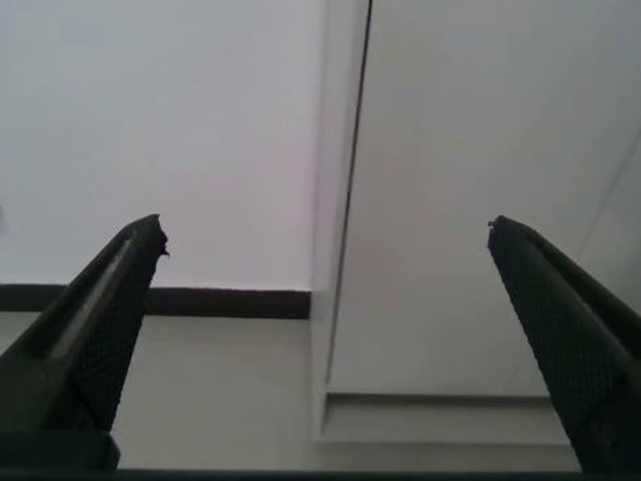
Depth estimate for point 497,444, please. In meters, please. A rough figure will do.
I'd estimate 0.59 m.
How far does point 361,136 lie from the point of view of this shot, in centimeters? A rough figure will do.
Roughly 31 cm from the viewpoint.
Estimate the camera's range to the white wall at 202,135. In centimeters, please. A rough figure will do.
53 cm or so.
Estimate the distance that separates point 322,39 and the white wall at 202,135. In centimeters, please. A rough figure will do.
Approximately 18 cm.
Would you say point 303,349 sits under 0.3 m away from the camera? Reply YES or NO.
NO
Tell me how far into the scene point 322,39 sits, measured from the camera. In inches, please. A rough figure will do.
19 in.
